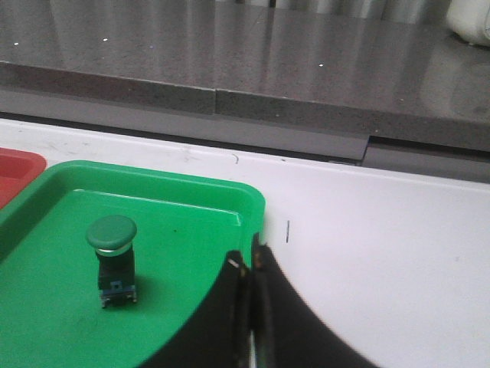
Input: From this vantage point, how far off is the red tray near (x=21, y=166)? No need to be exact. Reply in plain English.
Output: About 18 in.
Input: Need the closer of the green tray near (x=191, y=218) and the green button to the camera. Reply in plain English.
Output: The closer one is the green button.
